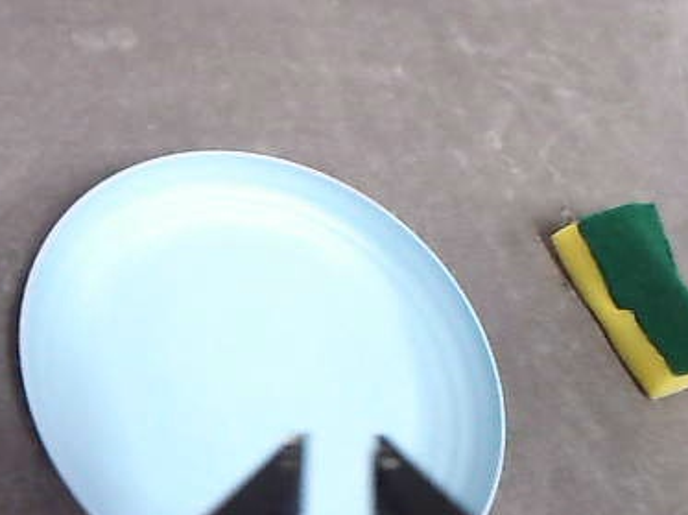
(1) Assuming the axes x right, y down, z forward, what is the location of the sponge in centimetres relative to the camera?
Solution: (17.3, 2.1, 44.3)
